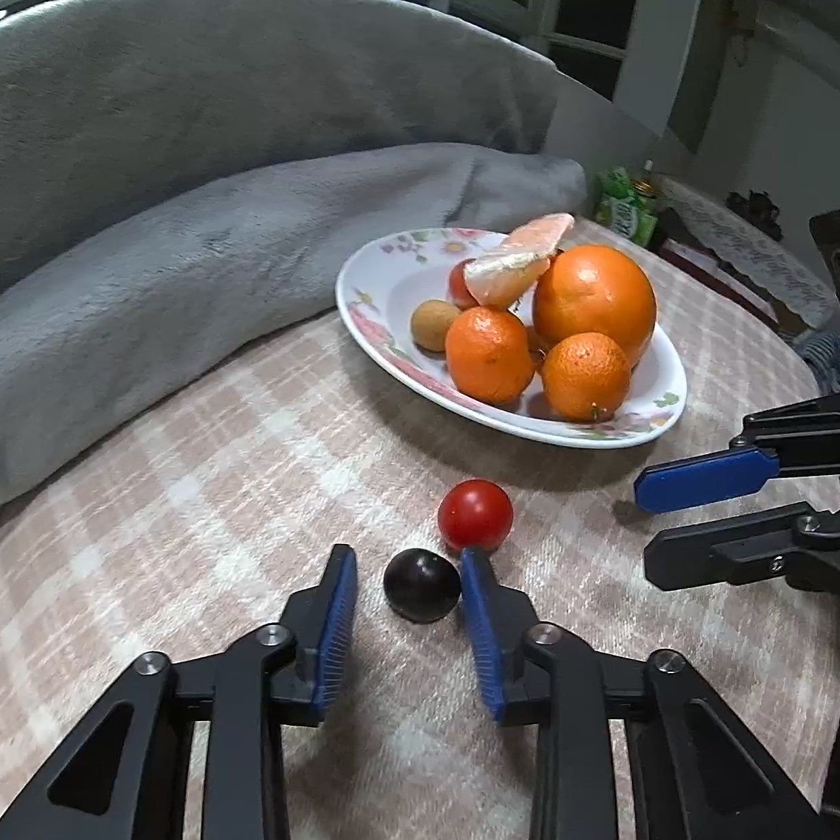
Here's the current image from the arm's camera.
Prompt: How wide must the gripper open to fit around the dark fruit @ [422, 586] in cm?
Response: ~2.3 centimetres.

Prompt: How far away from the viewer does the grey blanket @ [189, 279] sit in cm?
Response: ~14.4 centimetres.

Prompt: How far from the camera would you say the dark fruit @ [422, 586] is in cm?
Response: ~11.1 centimetres.

